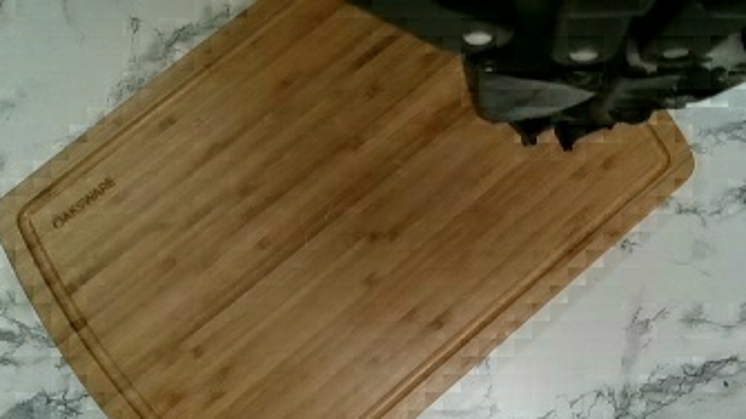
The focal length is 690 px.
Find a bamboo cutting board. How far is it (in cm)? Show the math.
Location: (324, 257)
Edges: (195, 49), (470, 362)
Size in the image = √((470 - 195)² + (362 - 49)²) = 417 px
True size ≈ 29.1 cm
Depth = focal length × true size / size in the image = 690 × 29.1 / 417 = 48.2 cm
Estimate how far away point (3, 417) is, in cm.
44.5
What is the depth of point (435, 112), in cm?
47.7
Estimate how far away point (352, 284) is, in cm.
45.6
